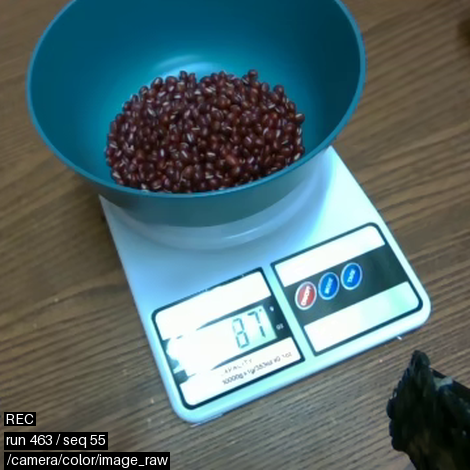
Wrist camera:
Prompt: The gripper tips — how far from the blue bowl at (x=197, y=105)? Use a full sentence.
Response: Measured from the fingertips, the blue bowl at (x=197, y=105) is 20 centimetres away.

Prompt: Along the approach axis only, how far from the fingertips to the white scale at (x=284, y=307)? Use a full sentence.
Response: Projected onto the approach axis, the distance from the fingertips to the white scale at (x=284, y=307) comes to 12 centimetres.

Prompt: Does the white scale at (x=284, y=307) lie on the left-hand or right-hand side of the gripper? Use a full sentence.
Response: In this image, the white scale at (x=284, y=307) sits on the gripper's right.

